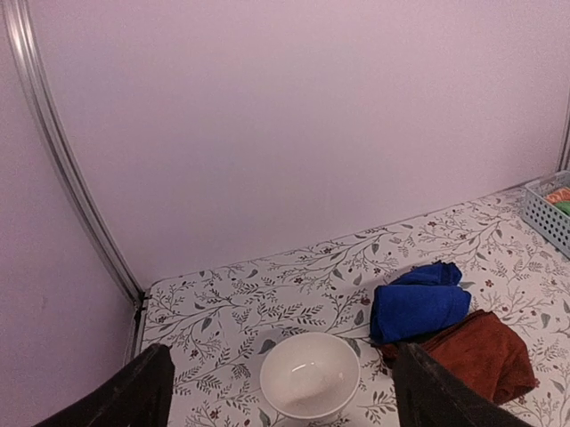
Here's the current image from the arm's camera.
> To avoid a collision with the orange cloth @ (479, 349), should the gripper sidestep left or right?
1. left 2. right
1. left
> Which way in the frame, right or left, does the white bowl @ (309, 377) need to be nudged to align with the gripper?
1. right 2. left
2. left
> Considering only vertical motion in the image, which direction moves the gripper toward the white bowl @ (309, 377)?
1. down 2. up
1. down
